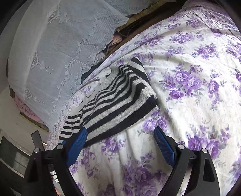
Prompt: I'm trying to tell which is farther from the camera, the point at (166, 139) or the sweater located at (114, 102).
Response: the sweater located at (114, 102)

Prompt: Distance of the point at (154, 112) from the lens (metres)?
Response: It's roughly 0.133 m from the lens.

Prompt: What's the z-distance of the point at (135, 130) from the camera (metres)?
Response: I'd estimate 0.142 m.

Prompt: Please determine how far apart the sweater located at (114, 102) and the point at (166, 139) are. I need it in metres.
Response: Approximately 0.137 m.

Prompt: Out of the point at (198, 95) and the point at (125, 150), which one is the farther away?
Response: My answer is the point at (125, 150).

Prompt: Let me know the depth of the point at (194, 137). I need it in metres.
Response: 0.073 m from the camera.

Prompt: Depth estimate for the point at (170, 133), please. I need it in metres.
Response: That's 0.097 m.

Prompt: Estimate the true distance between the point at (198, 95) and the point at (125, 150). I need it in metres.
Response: approx 0.133 m

